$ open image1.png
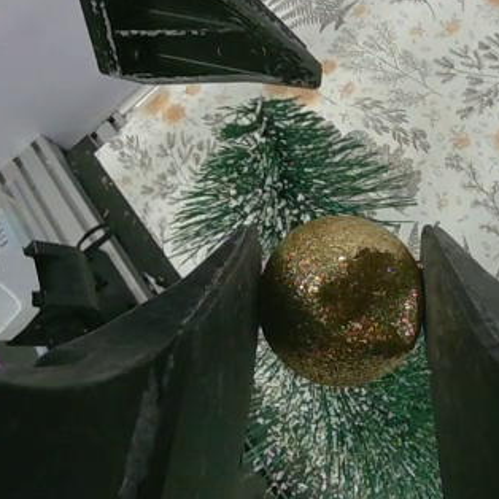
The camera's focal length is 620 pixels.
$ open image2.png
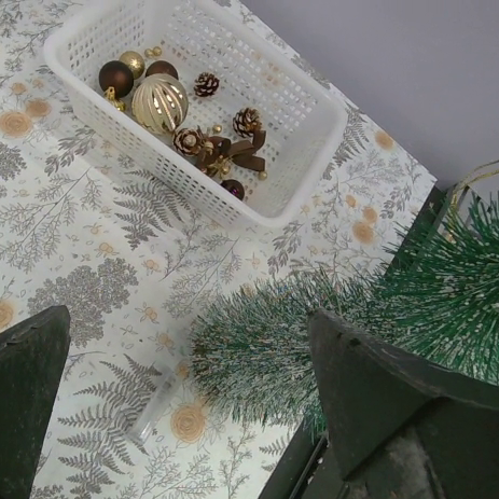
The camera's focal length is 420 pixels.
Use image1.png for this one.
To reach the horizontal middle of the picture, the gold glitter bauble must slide left.
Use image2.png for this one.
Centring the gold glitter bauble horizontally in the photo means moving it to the right.
